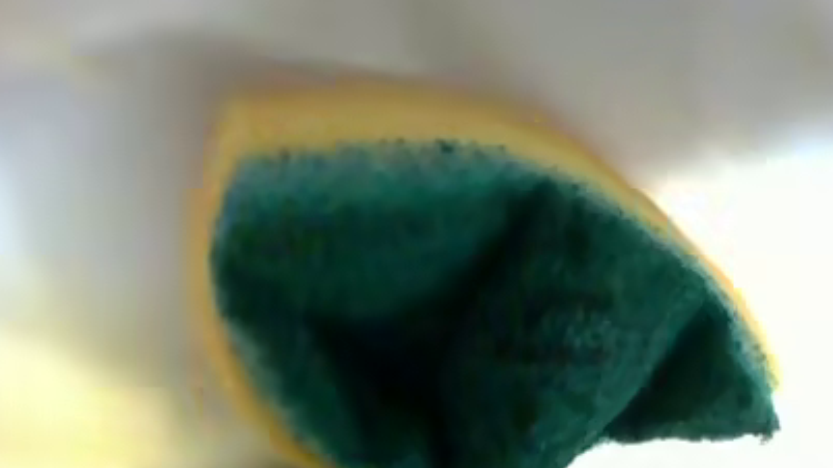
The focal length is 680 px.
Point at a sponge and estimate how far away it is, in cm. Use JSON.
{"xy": [471, 319], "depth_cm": 9.6}
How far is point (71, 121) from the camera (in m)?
0.075
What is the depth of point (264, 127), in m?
0.084
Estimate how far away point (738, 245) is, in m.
0.114
